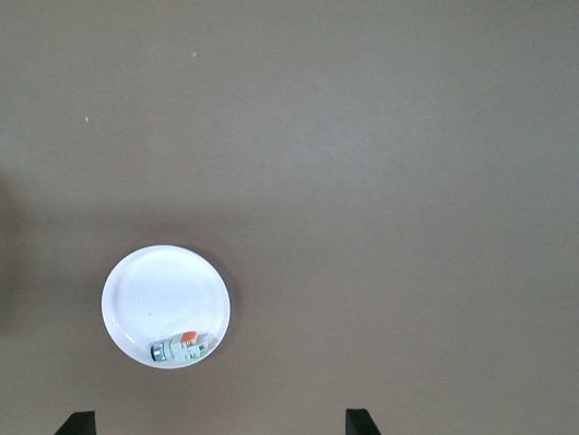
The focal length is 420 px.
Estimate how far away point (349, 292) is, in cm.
61.2
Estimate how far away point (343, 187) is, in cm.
58.0
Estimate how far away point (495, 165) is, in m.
0.570
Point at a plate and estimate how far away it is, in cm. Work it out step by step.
Location: (165, 292)
Edges: (102, 306), (229, 306)
Span in the image = 229 - 102 = 127 px
Actual span ≈ 18.4 cm
Distance from the camera = focal length · actual span / span in the image = 420 · 18.4 / 127 = 60.9 cm
